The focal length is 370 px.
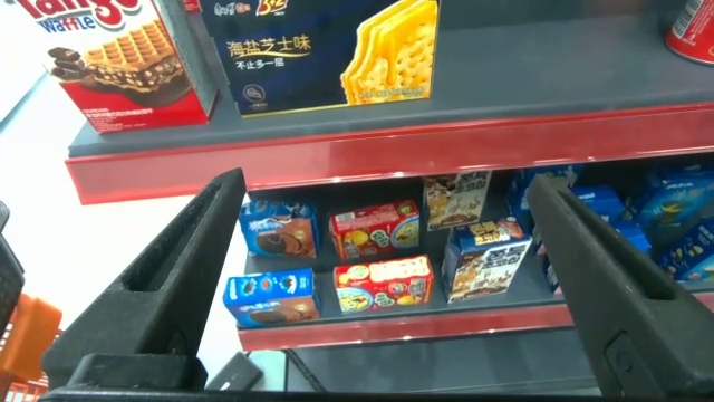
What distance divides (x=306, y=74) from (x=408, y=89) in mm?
79

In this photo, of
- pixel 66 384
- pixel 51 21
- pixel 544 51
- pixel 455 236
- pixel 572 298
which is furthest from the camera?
pixel 455 236

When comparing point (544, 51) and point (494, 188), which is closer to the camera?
point (544, 51)

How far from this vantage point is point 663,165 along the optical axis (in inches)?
21.74

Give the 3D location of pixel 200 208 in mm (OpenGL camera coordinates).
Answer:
(-45, -1, -104)

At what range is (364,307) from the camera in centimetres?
55.7

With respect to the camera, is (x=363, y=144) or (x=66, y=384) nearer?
(x=66, y=384)

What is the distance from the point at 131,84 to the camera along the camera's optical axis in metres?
0.26

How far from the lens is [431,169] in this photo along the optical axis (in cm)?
28.6

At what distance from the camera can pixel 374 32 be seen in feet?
0.80

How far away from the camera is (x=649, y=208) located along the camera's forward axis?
569 mm

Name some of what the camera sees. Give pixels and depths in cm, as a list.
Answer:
- navy box (324, 50): 25.3 cm

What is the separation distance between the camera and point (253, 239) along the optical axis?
24.20 inches

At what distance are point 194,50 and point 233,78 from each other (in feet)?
0.12

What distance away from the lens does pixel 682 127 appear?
0.28 meters

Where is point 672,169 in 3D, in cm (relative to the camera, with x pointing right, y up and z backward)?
(47.6, 5.6, -54.4)

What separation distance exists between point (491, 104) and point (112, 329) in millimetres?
277

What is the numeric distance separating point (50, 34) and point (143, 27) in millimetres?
60
